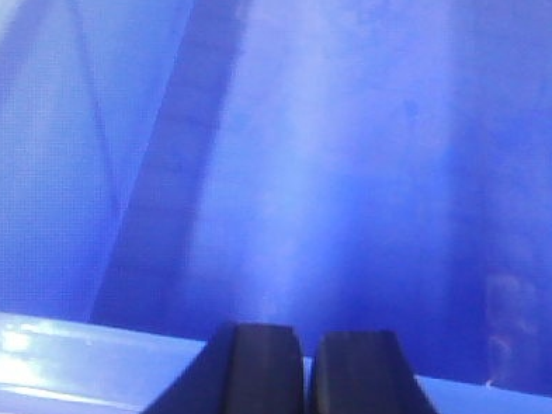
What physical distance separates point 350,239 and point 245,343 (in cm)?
25.3

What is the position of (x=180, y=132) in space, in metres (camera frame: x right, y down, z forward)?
(-0.053, -0.042, 0.389)

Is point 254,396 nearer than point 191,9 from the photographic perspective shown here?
Yes

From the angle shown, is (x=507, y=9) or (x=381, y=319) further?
(x=507, y=9)

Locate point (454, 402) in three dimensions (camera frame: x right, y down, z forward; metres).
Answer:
(0.038, 0.042, 0.148)

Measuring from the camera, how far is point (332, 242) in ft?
1.180

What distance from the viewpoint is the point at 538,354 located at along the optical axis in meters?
0.339

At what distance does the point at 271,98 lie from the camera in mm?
412

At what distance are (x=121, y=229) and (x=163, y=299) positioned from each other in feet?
0.147

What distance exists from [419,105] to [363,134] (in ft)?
0.151

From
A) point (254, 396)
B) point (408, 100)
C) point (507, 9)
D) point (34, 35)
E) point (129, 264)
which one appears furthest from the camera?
point (507, 9)

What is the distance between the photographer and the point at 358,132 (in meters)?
0.406

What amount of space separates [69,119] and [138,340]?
128 mm

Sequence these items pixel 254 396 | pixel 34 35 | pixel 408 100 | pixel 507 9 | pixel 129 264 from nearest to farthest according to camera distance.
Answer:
pixel 254 396 → pixel 34 35 → pixel 129 264 → pixel 408 100 → pixel 507 9

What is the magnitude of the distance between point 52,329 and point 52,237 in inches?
4.44

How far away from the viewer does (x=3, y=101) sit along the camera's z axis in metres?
0.197

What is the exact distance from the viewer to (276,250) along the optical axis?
35.2cm

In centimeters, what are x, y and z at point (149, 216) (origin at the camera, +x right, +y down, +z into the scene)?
(-6.4, 0.5, 35.4)

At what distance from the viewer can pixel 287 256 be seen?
0.352 metres

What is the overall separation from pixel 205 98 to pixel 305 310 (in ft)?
0.474

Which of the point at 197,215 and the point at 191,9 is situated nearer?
the point at 197,215

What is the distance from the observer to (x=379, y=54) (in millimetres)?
447

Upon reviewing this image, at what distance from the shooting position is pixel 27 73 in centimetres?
21.1
